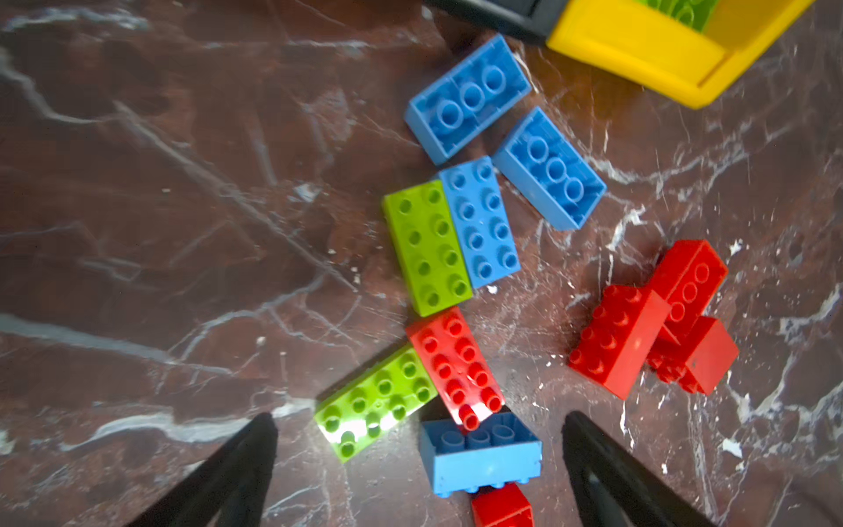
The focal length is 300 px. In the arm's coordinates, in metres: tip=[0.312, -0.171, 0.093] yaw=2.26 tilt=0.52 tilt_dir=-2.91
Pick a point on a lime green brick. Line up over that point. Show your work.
Lime green brick: at (426, 249)
Spot straight below the gripper: (385, 354)
Offset right in the image: about 0.019 m
Offset up in the image: about 0.057 m
Image right, in the arm's axes = (cos(yaw), sin(yaw)) = (cos(2.26), sin(2.26)) = (-0.636, 0.772)
Image up, in the arm's axes = (-sin(yaw), cos(yaw)) = (-0.772, -0.636)
Move = offset right * image right + offset up * image up = 0.019 * (-0.636, 0.772) + 0.057 * (-0.772, -0.636) = (-0.056, -0.022) m
Goal = tip + move = (0.312, -0.171) + (-0.056, -0.022) = (0.256, -0.193) m
Distance to move = sqrt((-0.056)^2 + (-0.022)^2) = 0.060 m
Lined up already (within 0.02 m)? 0.060 >= 0.02, so no
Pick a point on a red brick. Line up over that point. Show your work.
Red brick: at (456, 365)
Spot straight below the gripper: (385, 354)
Offset right in the image: about 0.038 m
Offset up in the image: about -0.004 m
Image right, in the arm's axes = (cos(yaw), sin(yaw)) = (cos(2.26), sin(2.26)) = (-0.636, 0.772)
Image up, in the arm's axes = (-sin(yaw), cos(yaw)) = (-0.772, -0.636)
Move = offset right * image right + offset up * image up = 0.038 * (-0.636, 0.772) + (-0.004) * (-0.772, -0.636) = (-0.021, 0.032) m
Goal = tip + move = (0.312, -0.171) + (-0.021, 0.032) = (0.291, -0.139) m
Distance to move = sqrt((-0.021)^2 + 0.032^2) = 0.038 m
Lined up already (within 0.02 m)? 0.038 >= 0.02, so no
